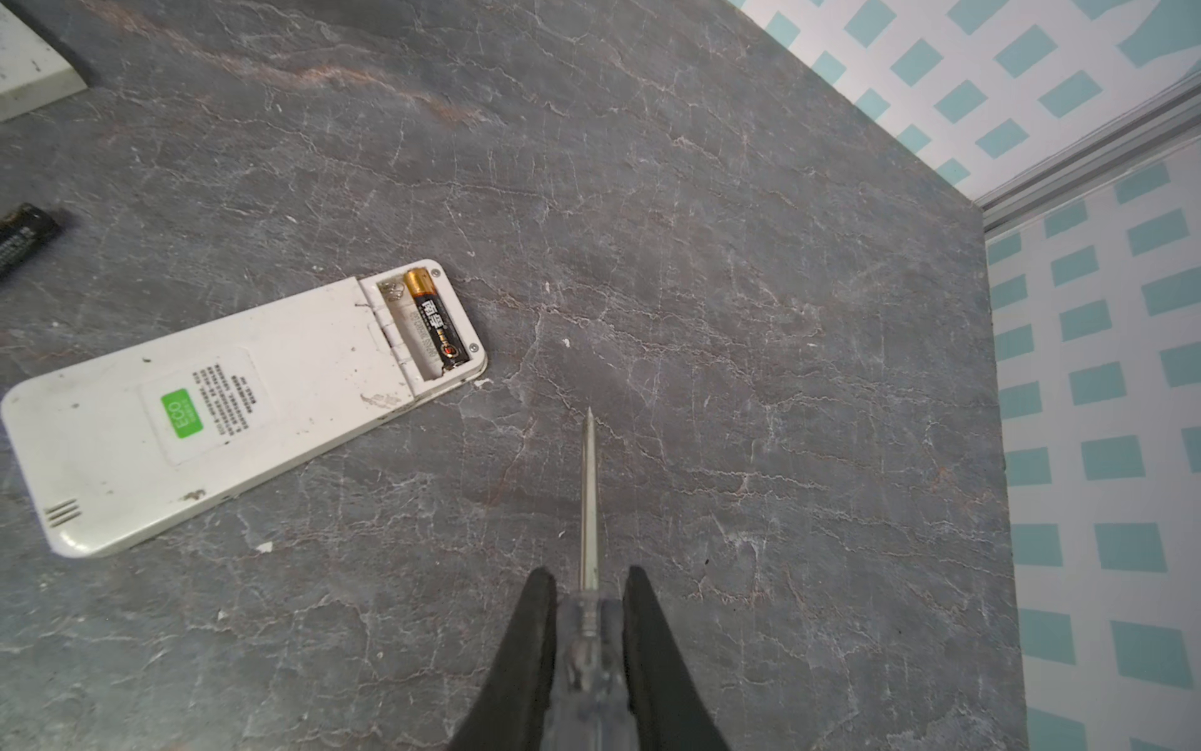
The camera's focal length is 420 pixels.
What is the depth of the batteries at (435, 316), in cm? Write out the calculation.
Real size ≈ 4.4 cm
Endpoints: (414, 269), (457, 366)
Apparent size = √((457 − 414)² + (366 − 269)²) = 106 px
Depth = focal length × real size / apparent size = 420 × 4.4 / 106 = 17.4 cm
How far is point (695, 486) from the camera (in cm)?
21.9
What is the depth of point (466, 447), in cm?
18.5
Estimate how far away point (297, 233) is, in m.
0.185
